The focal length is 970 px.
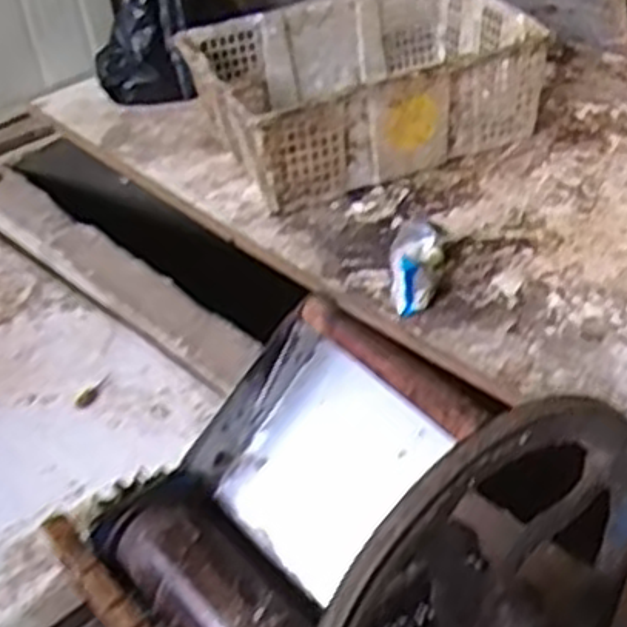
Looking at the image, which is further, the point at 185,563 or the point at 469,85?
the point at 469,85

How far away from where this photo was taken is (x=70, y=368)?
3.783 feet

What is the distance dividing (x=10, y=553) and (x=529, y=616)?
577mm

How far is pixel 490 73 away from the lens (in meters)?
1.32

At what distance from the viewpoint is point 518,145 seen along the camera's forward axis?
1.40 metres

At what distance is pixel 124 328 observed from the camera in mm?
1214

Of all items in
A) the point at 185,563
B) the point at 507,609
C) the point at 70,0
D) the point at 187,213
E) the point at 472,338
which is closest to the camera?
the point at 507,609

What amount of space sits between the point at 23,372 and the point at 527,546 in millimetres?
783

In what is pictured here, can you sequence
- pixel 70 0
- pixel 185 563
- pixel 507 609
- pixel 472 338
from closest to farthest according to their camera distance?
pixel 507 609 → pixel 185 563 → pixel 472 338 → pixel 70 0

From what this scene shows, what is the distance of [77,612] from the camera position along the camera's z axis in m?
0.92

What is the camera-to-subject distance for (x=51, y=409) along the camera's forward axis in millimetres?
1121

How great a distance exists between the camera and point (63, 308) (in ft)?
4.18

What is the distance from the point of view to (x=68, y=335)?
121.3 centimetres

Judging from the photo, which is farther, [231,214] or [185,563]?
[231,214]

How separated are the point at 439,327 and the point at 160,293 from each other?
1.244 feet

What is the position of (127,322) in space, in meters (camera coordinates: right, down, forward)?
(-0.228, 0.010, 1.232)

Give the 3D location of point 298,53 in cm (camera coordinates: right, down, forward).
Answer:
(-2.4, -41.1, 152.3)

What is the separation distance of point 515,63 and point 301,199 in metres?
0.36

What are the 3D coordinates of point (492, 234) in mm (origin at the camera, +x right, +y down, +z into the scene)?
(229, -101, 1225)

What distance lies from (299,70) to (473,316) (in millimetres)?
614

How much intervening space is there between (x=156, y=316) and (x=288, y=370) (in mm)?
619

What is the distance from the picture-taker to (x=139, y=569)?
1.995 feet

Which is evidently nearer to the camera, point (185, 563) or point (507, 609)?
point (507, 609)
